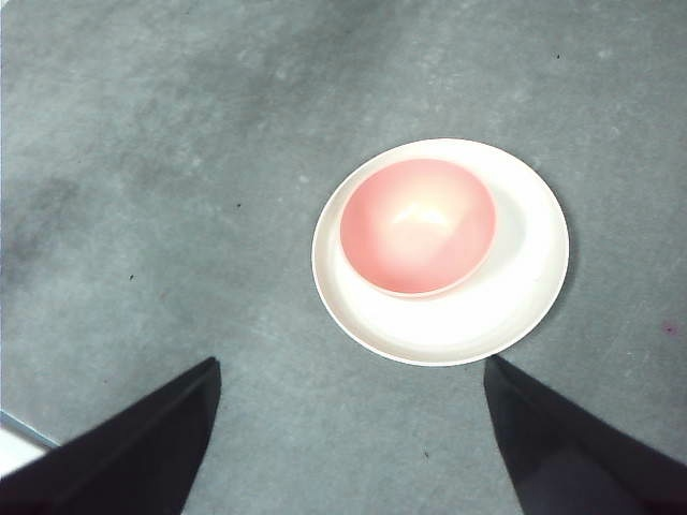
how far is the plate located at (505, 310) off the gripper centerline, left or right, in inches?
4.6 inches right
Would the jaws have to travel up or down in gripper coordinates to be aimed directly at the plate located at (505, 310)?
down
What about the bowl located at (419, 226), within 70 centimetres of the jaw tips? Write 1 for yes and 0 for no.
1
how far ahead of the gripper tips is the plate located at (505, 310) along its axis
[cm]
22.8 centimetres
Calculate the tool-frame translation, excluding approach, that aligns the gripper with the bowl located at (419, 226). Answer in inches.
2.3 inches right and 2.3 inches down
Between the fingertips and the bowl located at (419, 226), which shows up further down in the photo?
the fingertips
